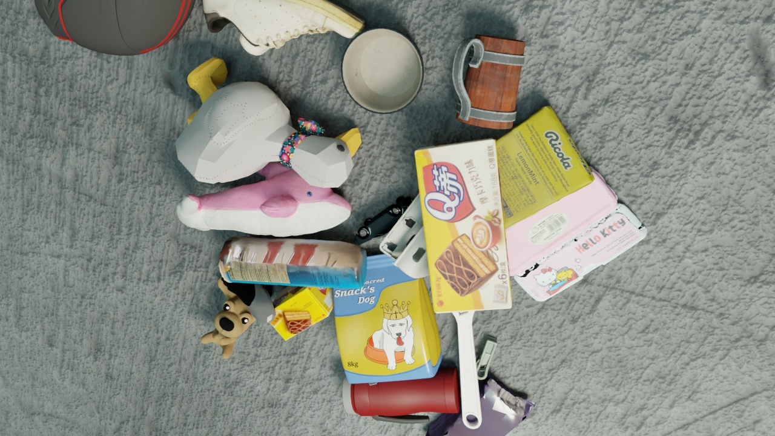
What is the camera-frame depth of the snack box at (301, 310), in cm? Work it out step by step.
Edges: (270, 324), (331, 289)
Actual size across the view ≈ 12.2 cm
Size in the image = √((331 - 270)² + (324 - 289)²) = 70 px
Focal length ≈ 560 px
Distance from the camera = focal length × actual size / size in the image = 560 × 12.2 / 70 = 97.6 cm
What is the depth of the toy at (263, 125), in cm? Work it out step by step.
Edges: (187, 80), (353, 166)
Actual size across the view ≈ 27.0 cm
Size in the image = √((353 - 187)² + (166 - 80)²) = 187 px
Distance from the camera = focal length × actual size / size in the image = 560 × 27.0 / 187 = 80.9 cm
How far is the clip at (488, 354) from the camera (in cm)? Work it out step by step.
Edges: (492, 335), (478, 379)
Actual size across the view ≈ 7.9 cm
Size in the image = √((492 - 478)² + (379 - 335)²) = 46 px
Distance from the camera = focal length × actual size / size in the image = 560 × 7.9 / 46 = 96.2 cm
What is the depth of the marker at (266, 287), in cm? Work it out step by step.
Edges: (258, 235), (271, 297)
Actual size across the view ≈ 11.2 cm
Size in the image = √((271 - 258)² + (297 - 235)²) = 63 px
Distance from the camera = focal length × actual size / size in the image = 560 × 11.2 / 63 = 99.6 cm
